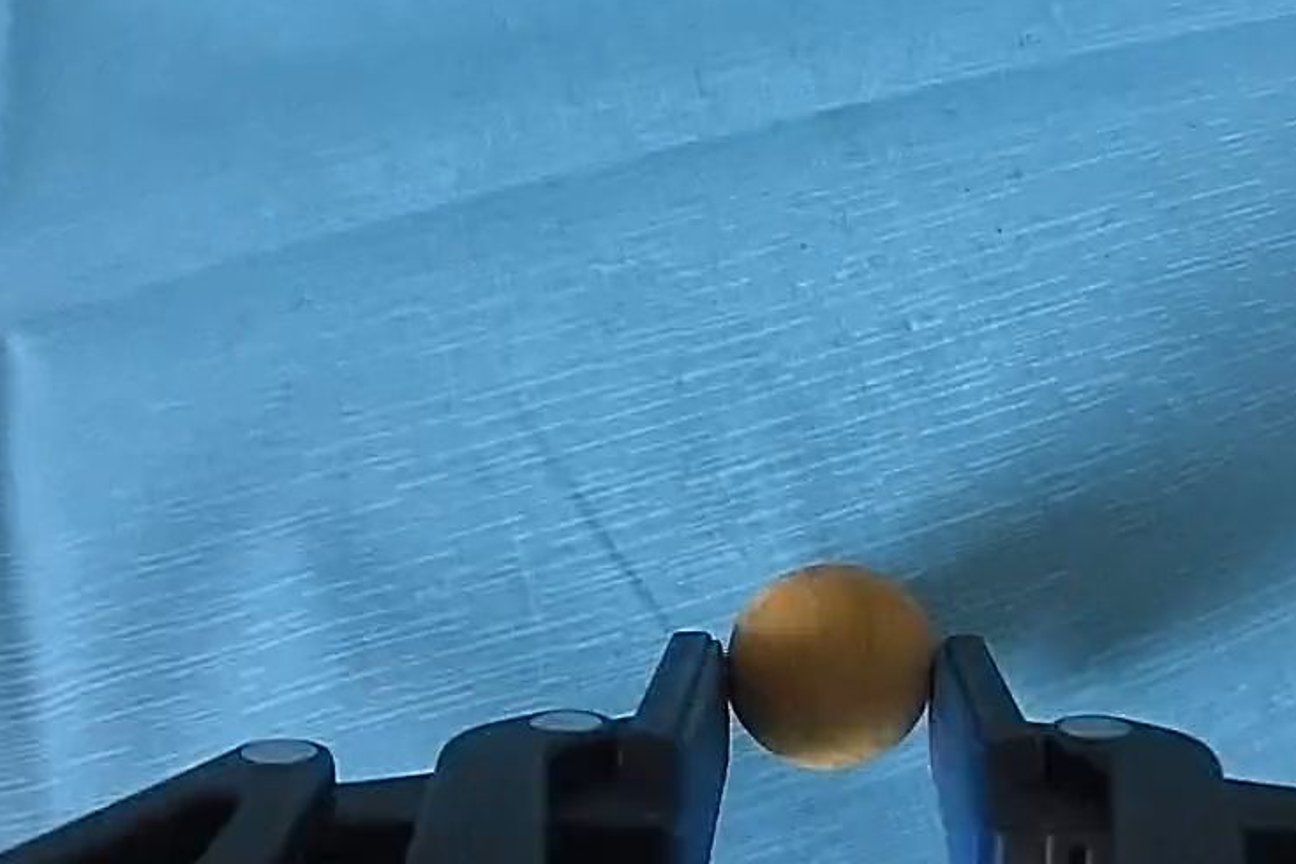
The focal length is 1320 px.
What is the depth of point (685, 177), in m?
0.22
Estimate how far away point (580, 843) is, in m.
0.10
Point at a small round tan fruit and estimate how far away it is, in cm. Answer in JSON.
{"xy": [827, 663], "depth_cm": 13.7}
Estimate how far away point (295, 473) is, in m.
0.19
